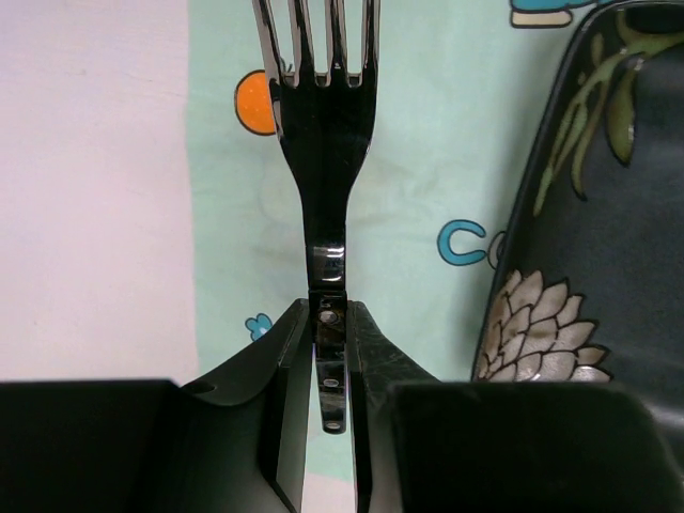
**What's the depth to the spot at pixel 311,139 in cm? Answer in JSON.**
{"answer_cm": 10.3}

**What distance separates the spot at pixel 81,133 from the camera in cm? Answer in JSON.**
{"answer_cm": 25.8}

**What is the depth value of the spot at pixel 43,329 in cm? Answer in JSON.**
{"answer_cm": 32.1}

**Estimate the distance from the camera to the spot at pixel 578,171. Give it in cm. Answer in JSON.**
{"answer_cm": 17.6}

